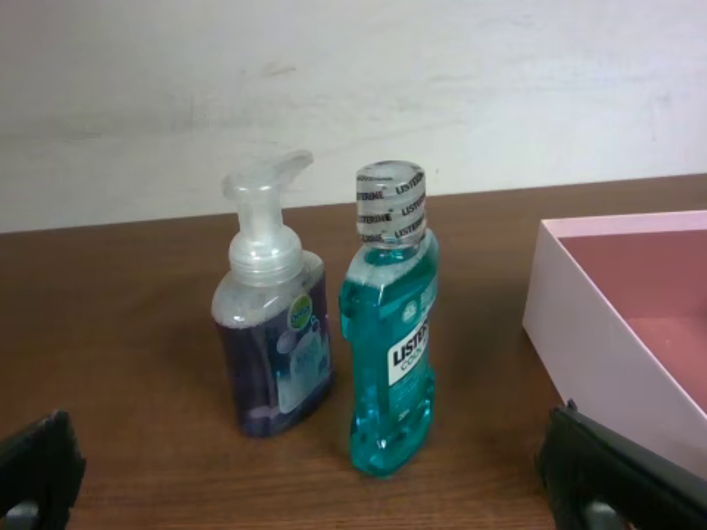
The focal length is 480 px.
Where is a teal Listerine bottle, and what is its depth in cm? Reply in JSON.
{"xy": [389, 287], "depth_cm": 21.1}
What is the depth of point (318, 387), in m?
0.320
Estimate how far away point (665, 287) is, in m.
0.356
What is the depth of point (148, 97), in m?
0.563
